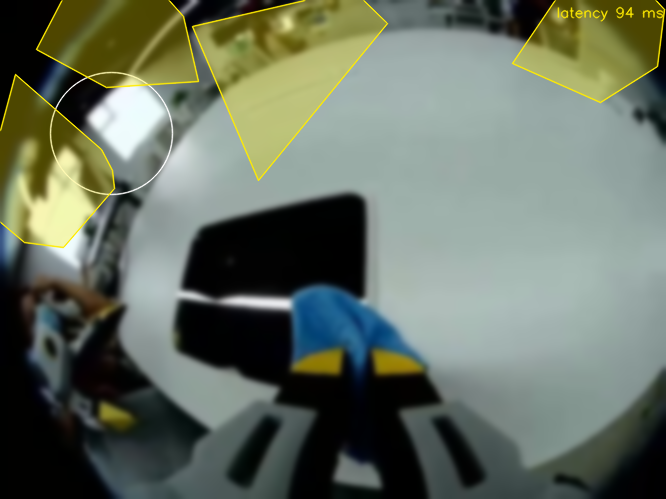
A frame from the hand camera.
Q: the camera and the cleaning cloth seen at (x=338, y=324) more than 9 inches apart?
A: no
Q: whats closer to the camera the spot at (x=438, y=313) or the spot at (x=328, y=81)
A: spot at (x=438, y=313)
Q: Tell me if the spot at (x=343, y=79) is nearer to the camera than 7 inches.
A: no
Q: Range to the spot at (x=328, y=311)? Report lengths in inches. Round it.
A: 4
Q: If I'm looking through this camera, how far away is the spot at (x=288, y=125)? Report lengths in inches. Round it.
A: 11
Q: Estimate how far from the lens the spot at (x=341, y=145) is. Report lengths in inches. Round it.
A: 9
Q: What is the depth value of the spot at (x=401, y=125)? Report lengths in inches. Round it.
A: 8
